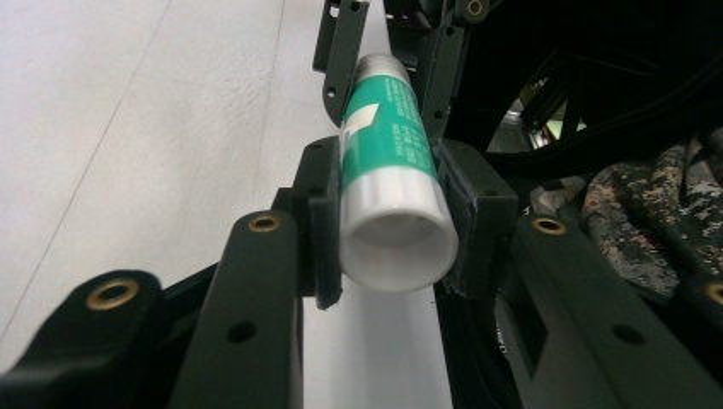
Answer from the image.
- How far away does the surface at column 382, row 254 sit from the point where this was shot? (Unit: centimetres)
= 9.1
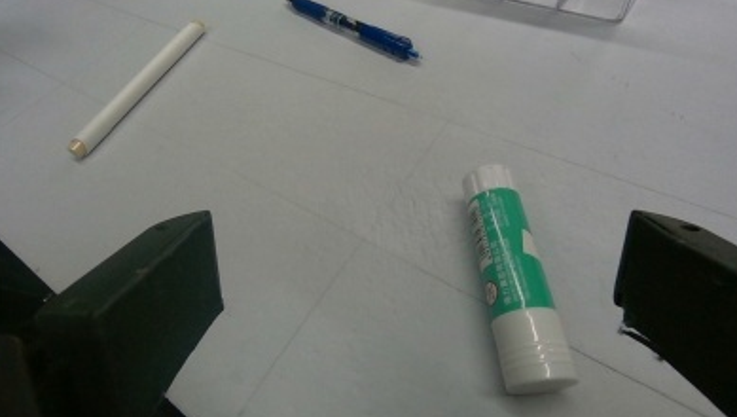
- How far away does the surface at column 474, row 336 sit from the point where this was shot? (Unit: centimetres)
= 18.0
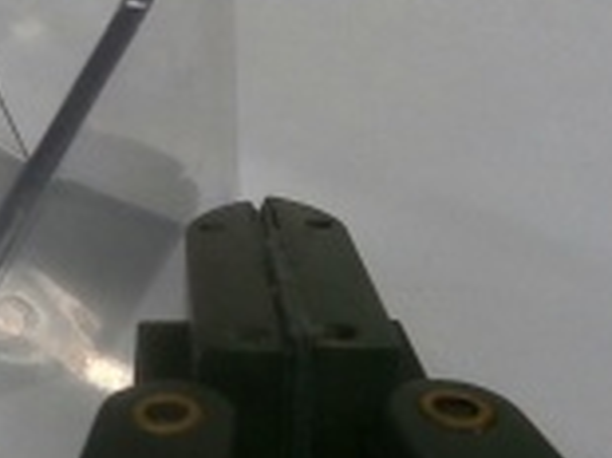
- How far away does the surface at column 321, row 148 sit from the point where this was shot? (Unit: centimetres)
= 15.6
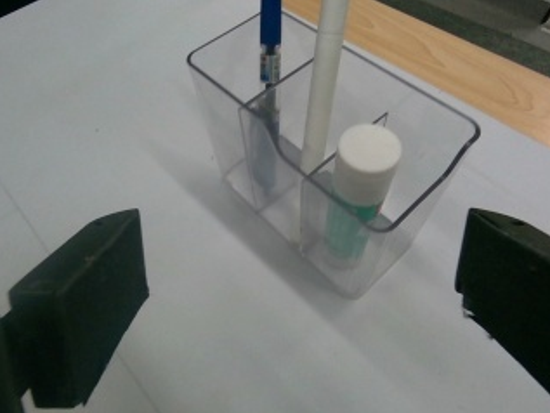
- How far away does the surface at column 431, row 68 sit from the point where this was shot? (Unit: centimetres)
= 35.2
